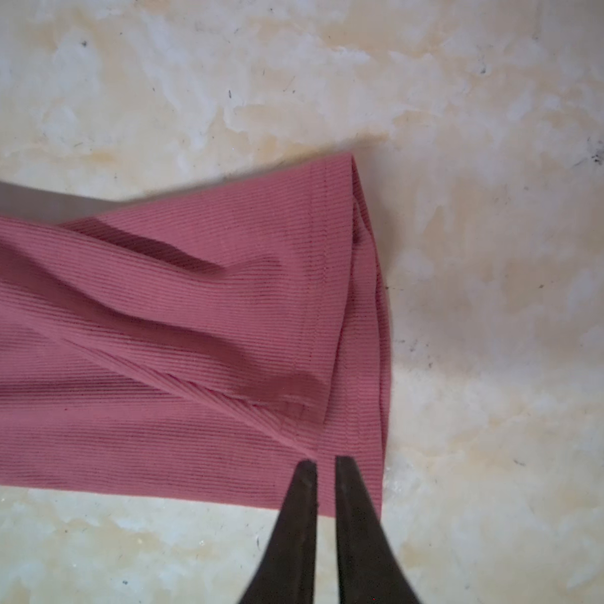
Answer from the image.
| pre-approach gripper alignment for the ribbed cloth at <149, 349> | left 7 cm and up 1 cm |
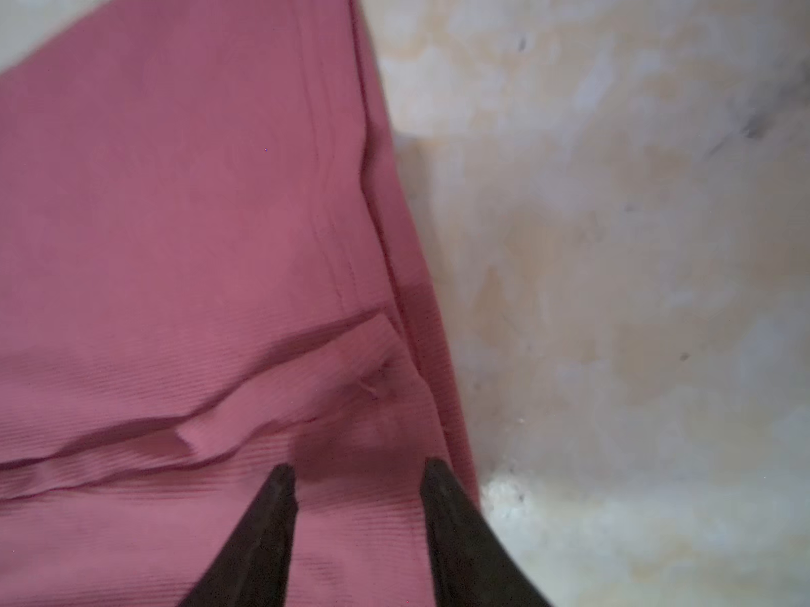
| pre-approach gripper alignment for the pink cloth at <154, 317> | left 7 cm and up 3 cm |
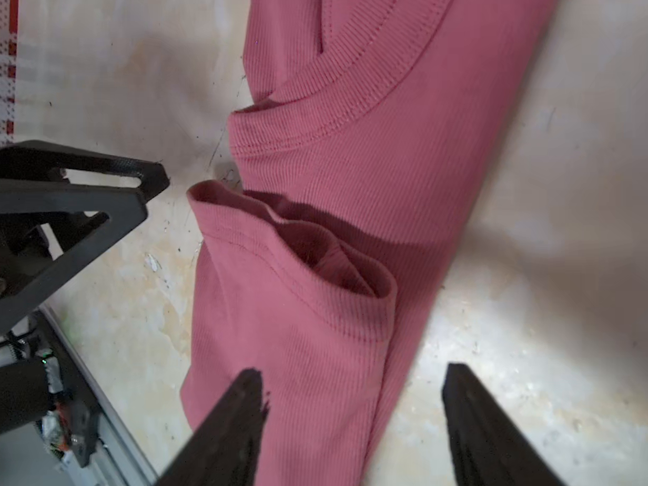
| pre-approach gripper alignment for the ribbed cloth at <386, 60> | right 2 cm and up 7 cm |
